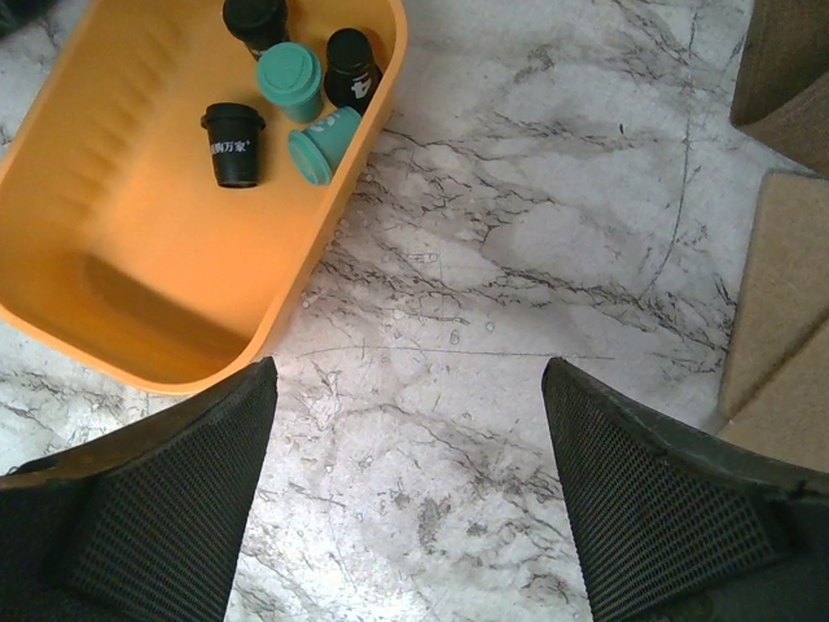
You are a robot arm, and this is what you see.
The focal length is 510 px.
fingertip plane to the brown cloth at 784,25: 25 cm
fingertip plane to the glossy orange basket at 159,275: 14 cm
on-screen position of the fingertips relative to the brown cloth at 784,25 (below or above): below
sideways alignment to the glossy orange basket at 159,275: 15 cm to the left
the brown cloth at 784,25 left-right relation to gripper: right
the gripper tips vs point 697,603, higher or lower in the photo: higher
